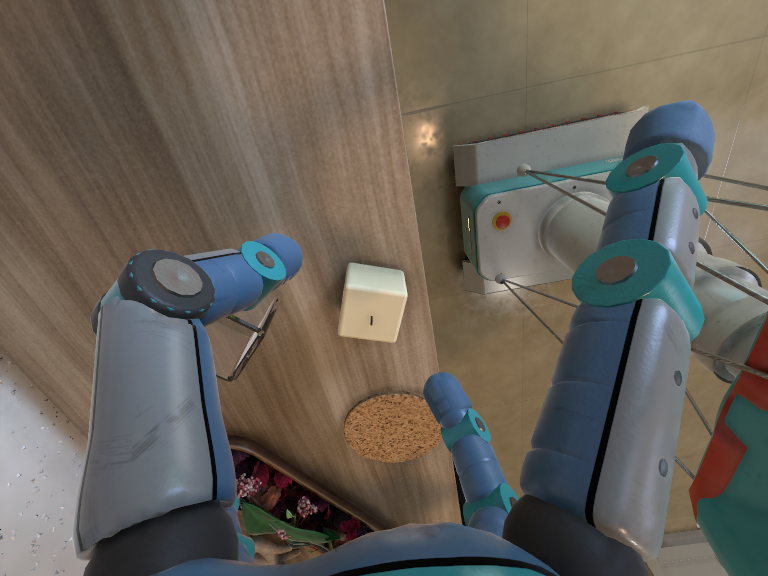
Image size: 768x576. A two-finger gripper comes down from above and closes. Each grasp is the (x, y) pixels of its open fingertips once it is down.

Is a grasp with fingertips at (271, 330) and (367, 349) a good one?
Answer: No

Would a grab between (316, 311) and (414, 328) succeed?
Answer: Yes

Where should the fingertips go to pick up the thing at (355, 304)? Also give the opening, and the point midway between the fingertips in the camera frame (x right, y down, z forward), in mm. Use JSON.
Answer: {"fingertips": [[327, 292], [414, 304]], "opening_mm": 64, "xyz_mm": [-9, 8, 243]}

